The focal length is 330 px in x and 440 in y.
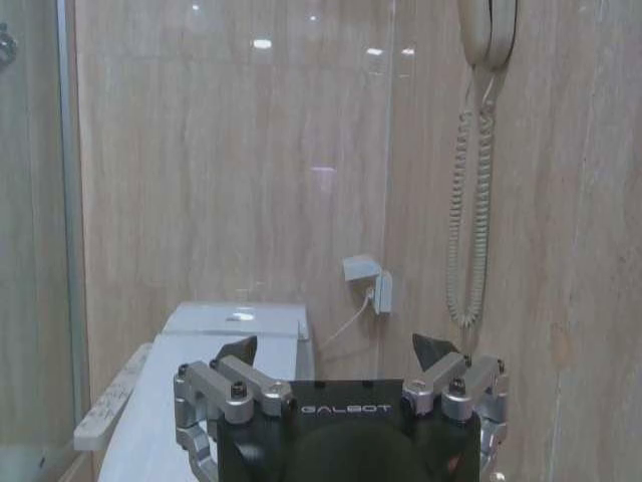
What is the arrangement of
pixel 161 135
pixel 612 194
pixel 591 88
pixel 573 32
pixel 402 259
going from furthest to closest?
pixel 161 135 > pixel 402 259 > pixel 573 32 > pixel 591 88 > pixel 612 194

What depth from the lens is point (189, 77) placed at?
3.667ft

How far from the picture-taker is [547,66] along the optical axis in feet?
1.363

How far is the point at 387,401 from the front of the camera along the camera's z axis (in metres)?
0.146

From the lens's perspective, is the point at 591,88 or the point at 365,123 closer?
the point at 591,88

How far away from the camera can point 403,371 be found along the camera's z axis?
3.057 ft

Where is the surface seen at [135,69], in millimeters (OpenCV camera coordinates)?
(-657, -467, 1118)

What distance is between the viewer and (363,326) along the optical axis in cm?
121.8

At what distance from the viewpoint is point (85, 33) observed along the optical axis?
1101 millimetres

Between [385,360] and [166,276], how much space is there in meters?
0.816

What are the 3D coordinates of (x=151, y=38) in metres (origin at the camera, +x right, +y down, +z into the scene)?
(-0.602, -0.549, 1.120)

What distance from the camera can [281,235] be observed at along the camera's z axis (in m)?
1.174

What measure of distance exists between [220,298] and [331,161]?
1.811 ft

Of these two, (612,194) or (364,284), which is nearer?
(612,194)

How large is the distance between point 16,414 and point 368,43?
1451mm

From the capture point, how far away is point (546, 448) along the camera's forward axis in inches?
15.47

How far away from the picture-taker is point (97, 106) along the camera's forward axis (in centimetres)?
112.3

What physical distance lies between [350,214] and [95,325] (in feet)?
3.205

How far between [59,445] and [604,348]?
1531 mm

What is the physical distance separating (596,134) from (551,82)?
91 millimetres

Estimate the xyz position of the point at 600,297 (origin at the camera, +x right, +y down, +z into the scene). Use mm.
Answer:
(286, 38, 334)

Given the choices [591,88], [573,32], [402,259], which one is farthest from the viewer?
[402,259]

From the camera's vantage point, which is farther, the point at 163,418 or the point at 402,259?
the point at 402,259
